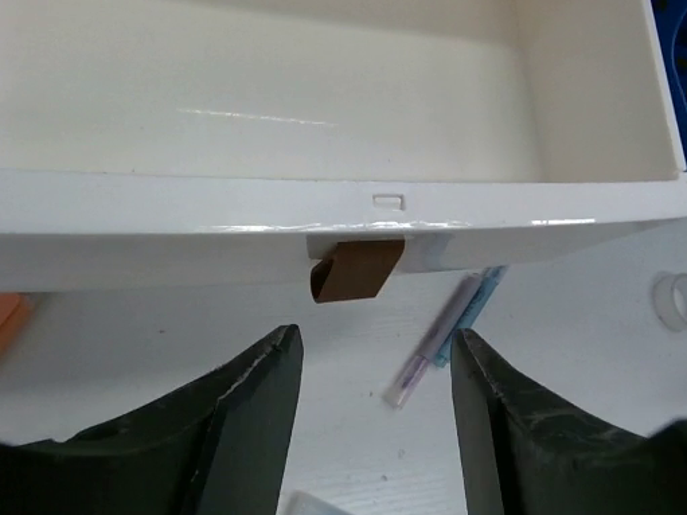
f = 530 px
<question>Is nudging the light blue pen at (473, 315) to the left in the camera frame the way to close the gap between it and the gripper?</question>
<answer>yes</answer>
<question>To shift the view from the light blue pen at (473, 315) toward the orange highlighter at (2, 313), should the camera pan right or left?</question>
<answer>left</answer>
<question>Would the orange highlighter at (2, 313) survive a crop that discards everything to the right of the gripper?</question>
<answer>yes</answer>
